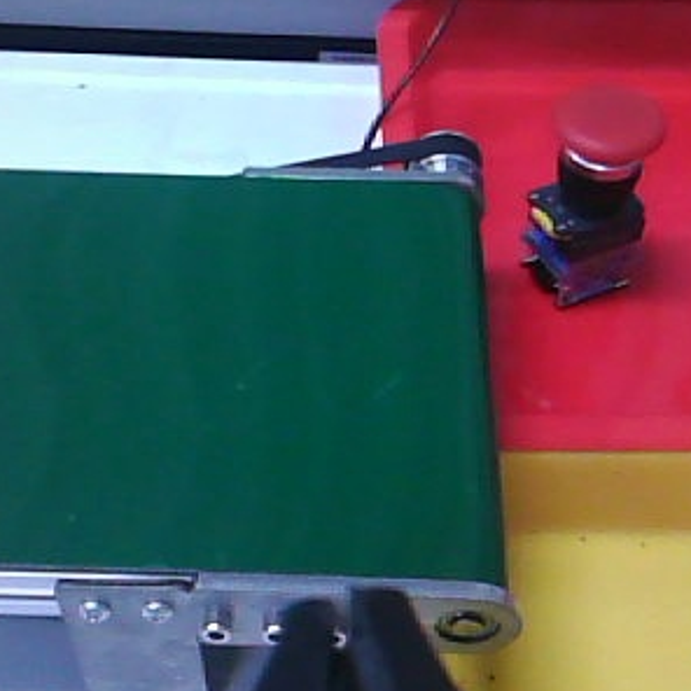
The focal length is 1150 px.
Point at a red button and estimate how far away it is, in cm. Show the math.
Position in the image: (612, 124)
Opposite edges: (556, 126), (664, 126)
Span in the image = 664 - 556 = 108 px
Actual span ≈ 3.5 cm
Distance from the camera = focal length * actual span / span in the image = 1150 * 3.5 / 108 = 37.3 cm
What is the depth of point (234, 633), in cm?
28.8
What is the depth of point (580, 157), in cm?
38.1
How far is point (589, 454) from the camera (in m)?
0.35
